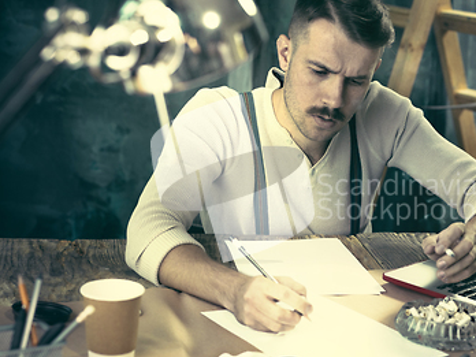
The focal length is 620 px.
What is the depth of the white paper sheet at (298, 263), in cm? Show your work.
Endpoints: (225, 241), (383, 290)
Actual span ≈ 30.2 cm
Apparent span = √((383 − 225)² + (290 − 241)²) = 165 px
Depth = focal length × actual span ÷ apparent span = 620 × 30.2 ÷ 165 = 113.5 cm
